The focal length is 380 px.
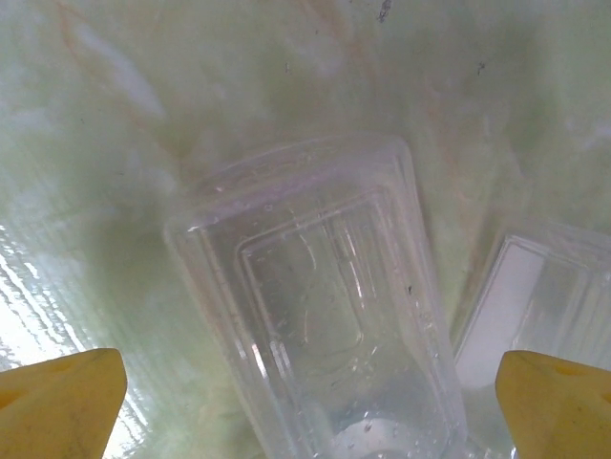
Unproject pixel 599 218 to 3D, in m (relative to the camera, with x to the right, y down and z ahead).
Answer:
(0.144, -0.005, 0.182)

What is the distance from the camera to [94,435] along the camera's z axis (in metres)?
0.085

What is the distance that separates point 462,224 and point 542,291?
64mm

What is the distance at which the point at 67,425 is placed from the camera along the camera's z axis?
0.075m

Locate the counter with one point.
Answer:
[144, 115]

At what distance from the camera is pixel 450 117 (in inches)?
5.64

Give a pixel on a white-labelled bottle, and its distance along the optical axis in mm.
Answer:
(535, 306), 182 mm

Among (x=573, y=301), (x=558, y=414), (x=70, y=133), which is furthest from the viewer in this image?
(x=573, y=301)

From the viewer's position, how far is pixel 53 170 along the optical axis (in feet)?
0.353

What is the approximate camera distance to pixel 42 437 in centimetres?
6.7

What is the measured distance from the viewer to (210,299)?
0.430 ft

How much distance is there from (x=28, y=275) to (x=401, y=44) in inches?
5.60

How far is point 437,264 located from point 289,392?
0.264 feet

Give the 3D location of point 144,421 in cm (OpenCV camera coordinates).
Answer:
(-5.8, 6.9, 13.4)

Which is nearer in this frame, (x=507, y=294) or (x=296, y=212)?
(x=296, y=212)

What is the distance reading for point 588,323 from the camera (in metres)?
0.198

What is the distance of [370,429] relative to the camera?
0.168 metres

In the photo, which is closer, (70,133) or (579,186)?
(70,133)

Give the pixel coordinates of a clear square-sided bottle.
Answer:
[315,326]

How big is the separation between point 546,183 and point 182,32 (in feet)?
0.522
